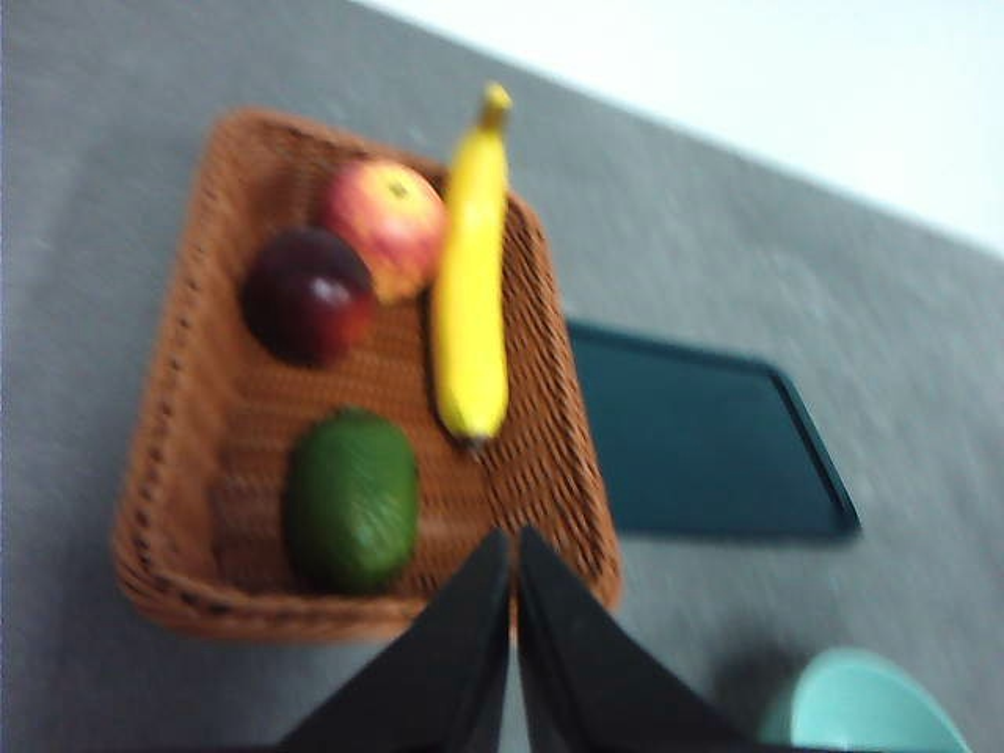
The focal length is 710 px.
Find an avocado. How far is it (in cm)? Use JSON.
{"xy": [350, 499], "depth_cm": 27.4}
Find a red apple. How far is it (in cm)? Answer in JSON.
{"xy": [383, 225], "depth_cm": 36.3}
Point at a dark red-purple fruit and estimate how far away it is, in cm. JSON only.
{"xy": [309, 294], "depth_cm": 32.6}
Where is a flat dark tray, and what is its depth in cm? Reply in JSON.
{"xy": [706, 455], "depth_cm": 48.2}
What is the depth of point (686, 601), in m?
0.40
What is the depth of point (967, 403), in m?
0.71
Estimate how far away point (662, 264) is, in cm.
60.8
